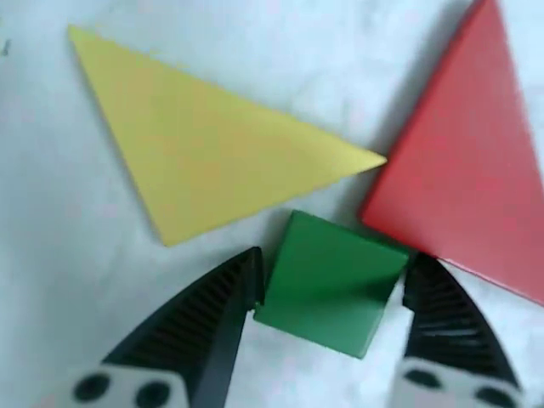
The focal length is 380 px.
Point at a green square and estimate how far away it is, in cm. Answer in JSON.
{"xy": [328, 293], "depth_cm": 11.8}
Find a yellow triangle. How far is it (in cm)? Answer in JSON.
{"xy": [212, 161], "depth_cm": 12.2}
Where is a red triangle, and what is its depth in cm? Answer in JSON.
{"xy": [467, 161], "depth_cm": 11.4}
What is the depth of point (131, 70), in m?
0.12
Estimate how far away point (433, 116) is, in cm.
11.2
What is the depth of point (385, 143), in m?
0.12
